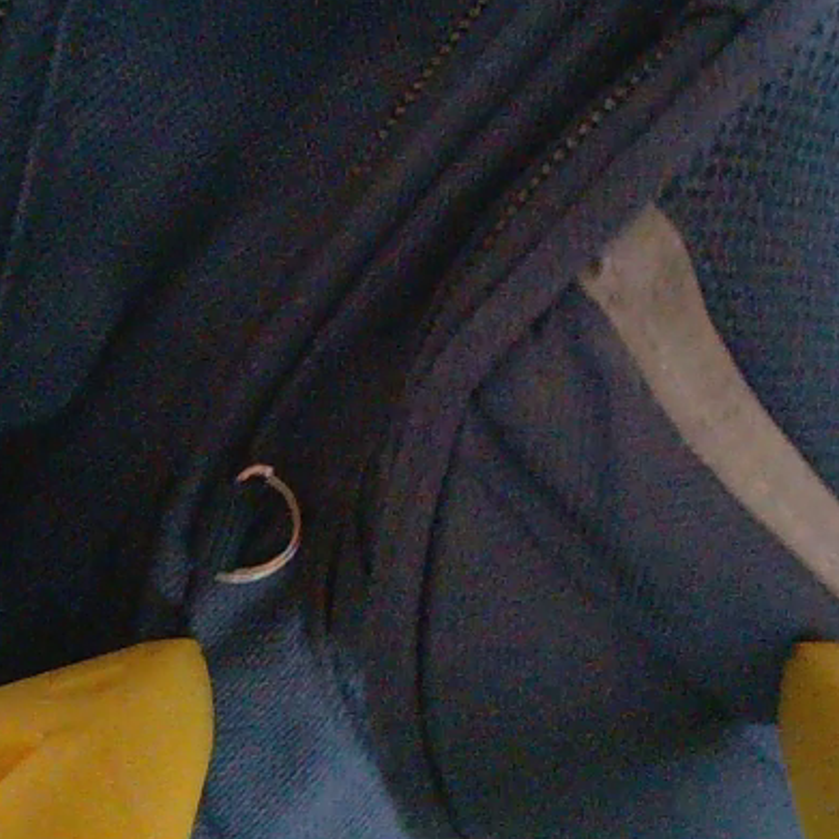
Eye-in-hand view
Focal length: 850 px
> From the gripper's perspective, how far above or below its aim is the backpack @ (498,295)? Use a full sentence.
In the gripper's frame, the backpack sits relative to its pointing line, up or down, at 41 mm up.
> Quick check: fingertips to the backpack, along the approach axis, how far? Use a full sentence.
Looking down the gripper's axis, the fingertips are behind the backpack by 11 mm.
